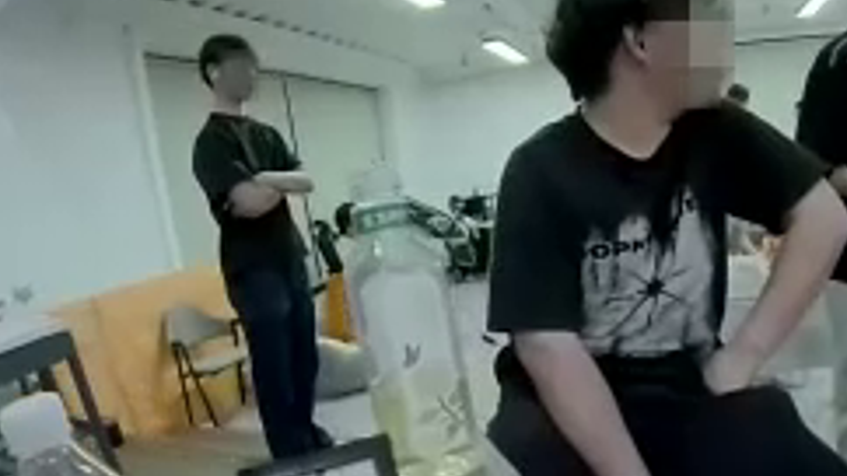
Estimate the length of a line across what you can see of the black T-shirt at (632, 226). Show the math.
Physical size ≈ 36.0 cm
Opposite edges: (516, 154), (723, 284)
Size in pixels = √((723 − 516)² + (284 − 154)²) = 244 px
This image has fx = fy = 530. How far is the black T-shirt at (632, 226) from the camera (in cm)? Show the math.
Distance from the camera = focal length × physical size ÷ size in pixels = 530 × 36.0 ÷ 244 = 78.2 cm
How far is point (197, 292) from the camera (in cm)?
307.6
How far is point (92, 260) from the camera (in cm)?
254.0
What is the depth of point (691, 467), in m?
0.64
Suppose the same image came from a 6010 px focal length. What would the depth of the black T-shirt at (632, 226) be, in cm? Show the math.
Distance from the camera = focal length × physical size ÷ size in pixels = 6010 × 36.0 ÷ 244 = 886.7 cm
